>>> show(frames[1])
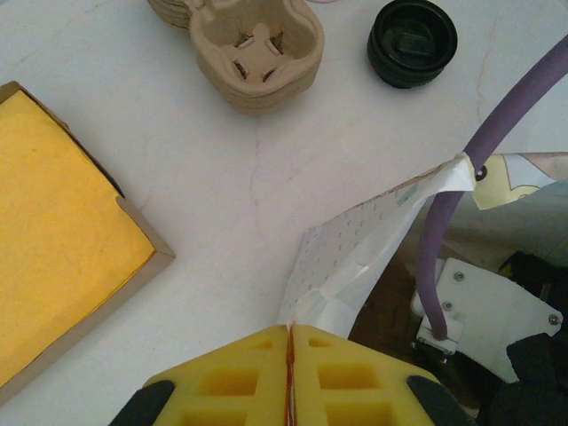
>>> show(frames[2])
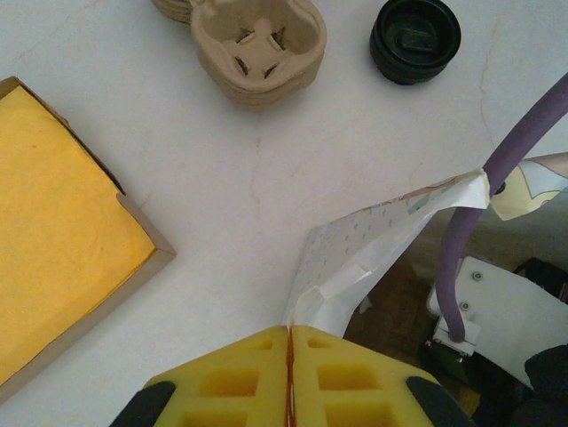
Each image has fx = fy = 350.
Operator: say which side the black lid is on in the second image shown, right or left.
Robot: right
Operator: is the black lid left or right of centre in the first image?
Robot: right
